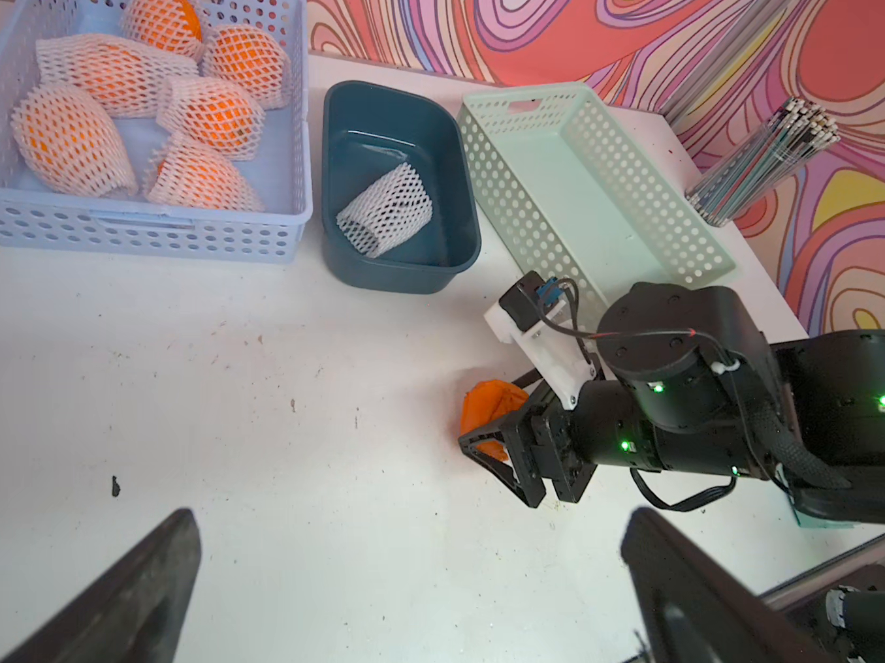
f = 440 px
Is the light blue basket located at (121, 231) leftward or rightward of the gripper? Use a full sentence.
The lateral correction needed for the light blue basket is to the left.
How much does the wrist need to advance for the fingertips to be even with the light blue basket? Give it in m. Use a full sentence.
The along-axis distance from the fingertips to the light blue basket works out to 0.278 m.
